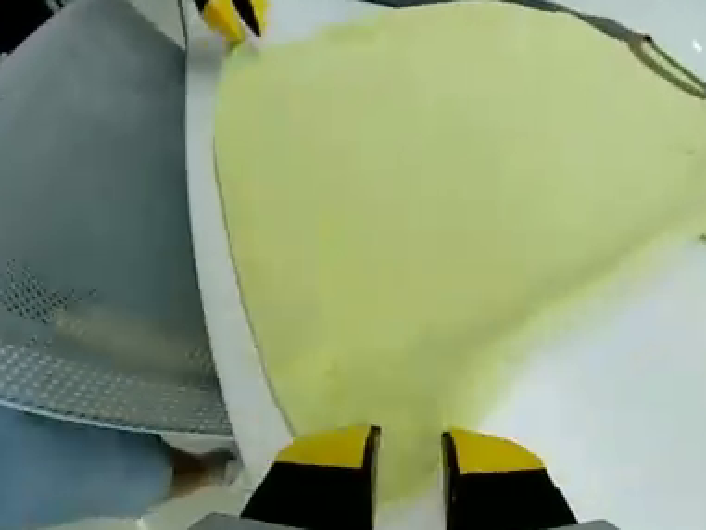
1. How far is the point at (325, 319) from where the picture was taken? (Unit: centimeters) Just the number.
17.1
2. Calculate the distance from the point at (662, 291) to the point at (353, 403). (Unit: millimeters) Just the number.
157
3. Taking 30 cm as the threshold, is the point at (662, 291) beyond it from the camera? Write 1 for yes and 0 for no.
0
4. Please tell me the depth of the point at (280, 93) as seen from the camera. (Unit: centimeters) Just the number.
27.8
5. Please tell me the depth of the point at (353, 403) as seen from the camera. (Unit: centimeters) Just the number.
14.9
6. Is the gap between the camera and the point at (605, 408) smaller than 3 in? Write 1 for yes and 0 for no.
0
